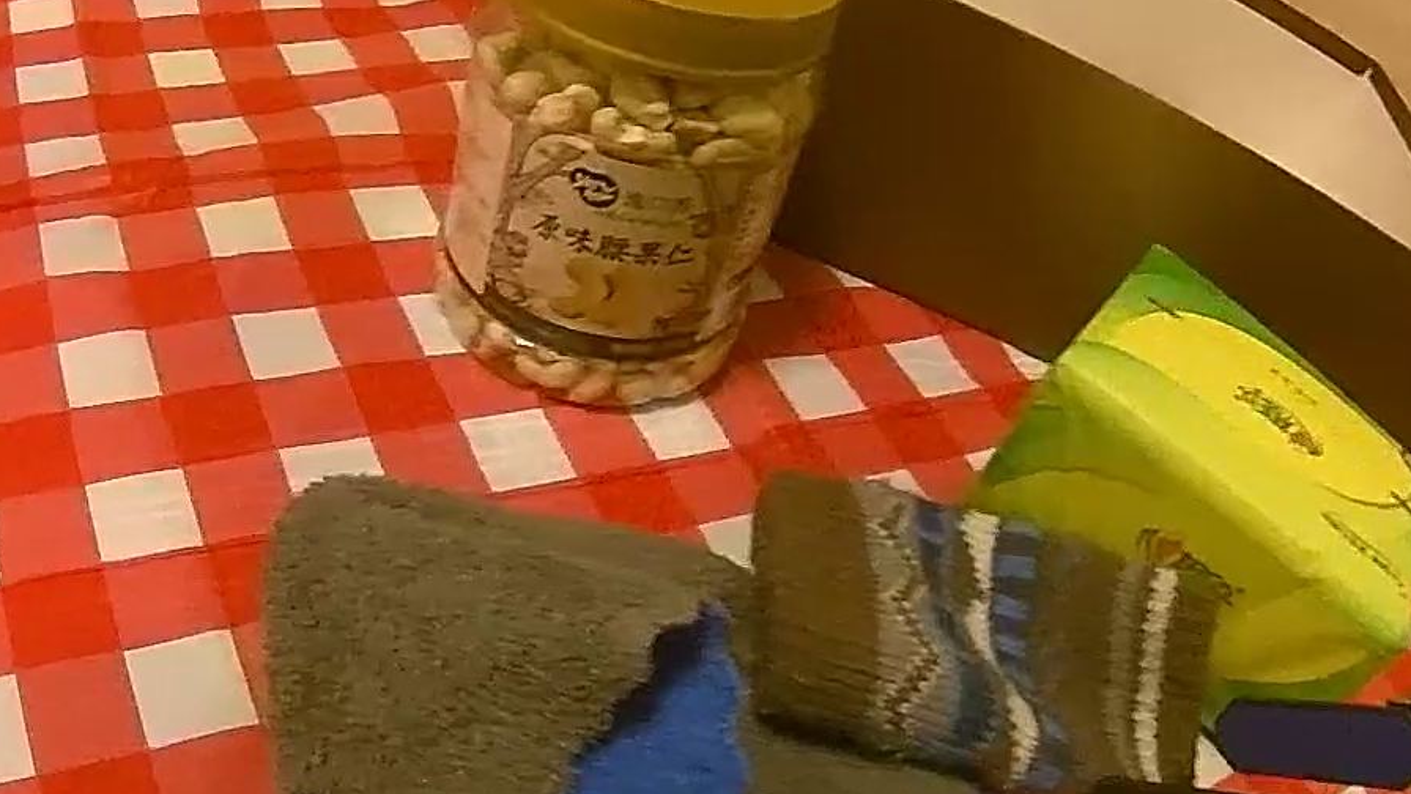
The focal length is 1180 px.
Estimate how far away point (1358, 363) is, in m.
0.36
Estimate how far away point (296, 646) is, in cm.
20.5
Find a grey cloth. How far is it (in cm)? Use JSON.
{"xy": [454, 651], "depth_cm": 20.1}
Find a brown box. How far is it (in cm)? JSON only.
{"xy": [1048, 89], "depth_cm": 34.0}
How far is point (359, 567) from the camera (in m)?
0.20
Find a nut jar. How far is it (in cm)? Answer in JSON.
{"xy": [636, 103], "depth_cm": 27.9}
